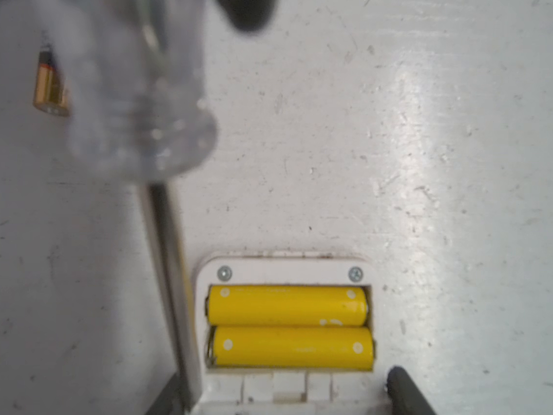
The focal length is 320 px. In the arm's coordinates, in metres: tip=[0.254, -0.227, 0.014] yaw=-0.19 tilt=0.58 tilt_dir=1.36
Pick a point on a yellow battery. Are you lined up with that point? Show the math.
Yellow battery: pixel (238, 304)
Spot straight below the gripper: (276, 391)
Offset right in the image ≈ -0.010 m
Offset up in the image ≈ 0.025 m
Image right, in the arm's axes = (cos(yaw), sin(yaw)) = (cos(-0.19), sin(-0.19)) = (0.982, -0.189)
Image up, in the arm's axes = (-sin(yaw), cos(yaw)) = (0.189, 0.982)
Move = offset right × image right + offset up × image up = -0.010 × (0.982, -0.189) + 0.025 × (0.189, 0.982) = (-0.005, 0.026) m
Target = tip + move = (0.254, -0.227) + (-0.005, 0.026) = (0.249, -0.201) m
Length of the move = √((-0.005)² + 0.026²) = 0.026 m
Lined up (within 0.02 m)? 0.026 ≥ 0.02, so no
